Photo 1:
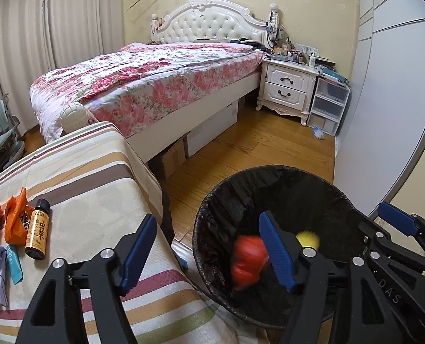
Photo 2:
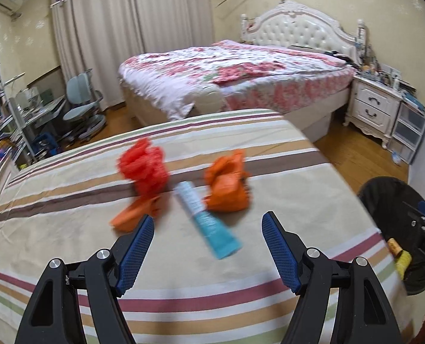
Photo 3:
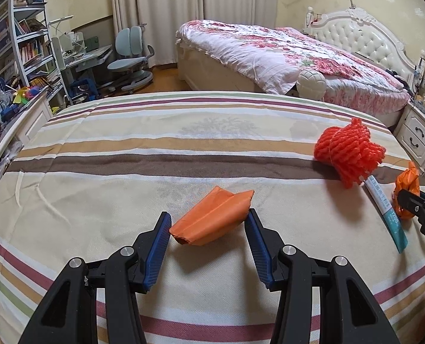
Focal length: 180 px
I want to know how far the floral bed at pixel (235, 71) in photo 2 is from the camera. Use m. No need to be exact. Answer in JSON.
{"answer_m": 0.65}
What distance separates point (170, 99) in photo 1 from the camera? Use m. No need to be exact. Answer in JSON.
{"answer_m": 0.77}
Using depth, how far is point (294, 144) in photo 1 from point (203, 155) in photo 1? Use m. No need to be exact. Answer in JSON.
{"answer_m": 0.76}
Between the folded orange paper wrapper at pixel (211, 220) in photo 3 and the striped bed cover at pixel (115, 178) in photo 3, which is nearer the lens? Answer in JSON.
{"answer": "folded orange paper wrapper"}
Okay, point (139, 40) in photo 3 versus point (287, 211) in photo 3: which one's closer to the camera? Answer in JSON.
{"answer": "point (287, 211) in photo 3"}
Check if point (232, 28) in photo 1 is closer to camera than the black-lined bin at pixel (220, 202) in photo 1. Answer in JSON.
{"answer": false}
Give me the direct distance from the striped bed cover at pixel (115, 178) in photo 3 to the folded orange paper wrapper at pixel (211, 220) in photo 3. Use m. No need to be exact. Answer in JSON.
{"answer_m": 0.12}
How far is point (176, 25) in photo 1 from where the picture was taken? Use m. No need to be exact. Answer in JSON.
{"answer_m": 1.92}
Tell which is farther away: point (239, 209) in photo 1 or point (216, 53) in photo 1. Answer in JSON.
{"answer": "point (216, 53) in photo 1"}
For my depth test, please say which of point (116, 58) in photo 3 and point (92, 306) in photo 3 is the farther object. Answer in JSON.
{"answer": "point (116, 58) in photo 3"}
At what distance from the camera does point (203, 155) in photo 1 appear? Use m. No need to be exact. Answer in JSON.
{"answer_m": 1.25}
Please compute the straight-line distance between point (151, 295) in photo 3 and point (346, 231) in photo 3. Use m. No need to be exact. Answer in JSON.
{"answer_m": 0.16}
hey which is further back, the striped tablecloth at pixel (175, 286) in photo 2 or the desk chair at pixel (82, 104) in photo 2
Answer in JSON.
{"answer": "desk chair"}
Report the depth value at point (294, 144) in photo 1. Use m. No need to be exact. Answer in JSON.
{"answer_m": 1.38}
